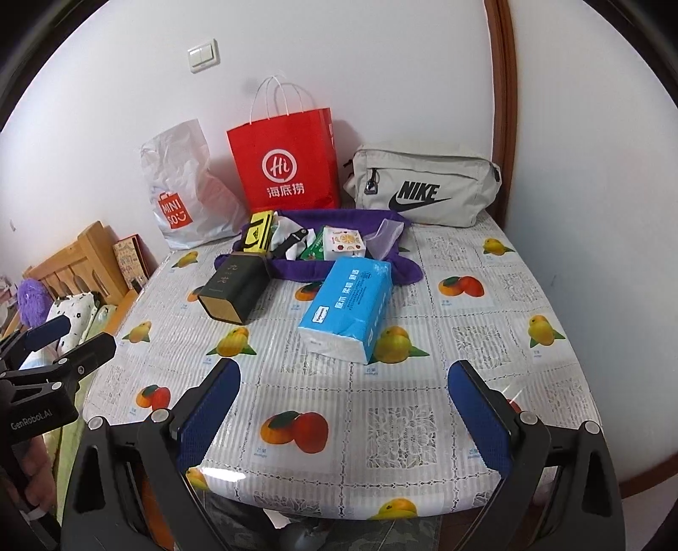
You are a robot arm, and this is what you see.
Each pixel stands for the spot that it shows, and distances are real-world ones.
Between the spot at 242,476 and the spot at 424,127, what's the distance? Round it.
Straight line: 32 inches.

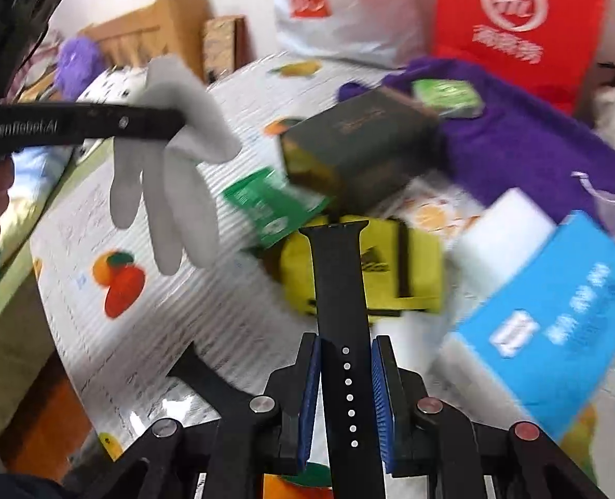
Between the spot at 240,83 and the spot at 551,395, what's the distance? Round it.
Straight line: 20 inches.

